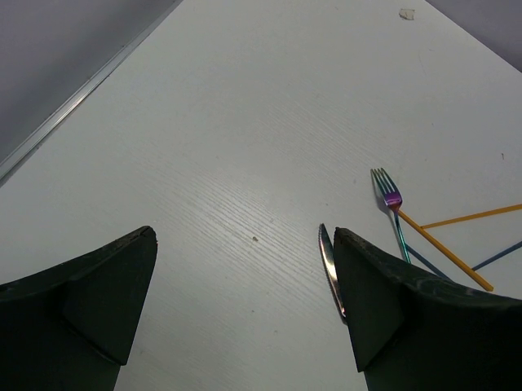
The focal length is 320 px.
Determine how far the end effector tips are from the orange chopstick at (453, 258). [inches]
About 15 in
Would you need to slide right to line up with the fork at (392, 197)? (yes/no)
Yes
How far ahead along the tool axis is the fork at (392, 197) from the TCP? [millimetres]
About 177 mm
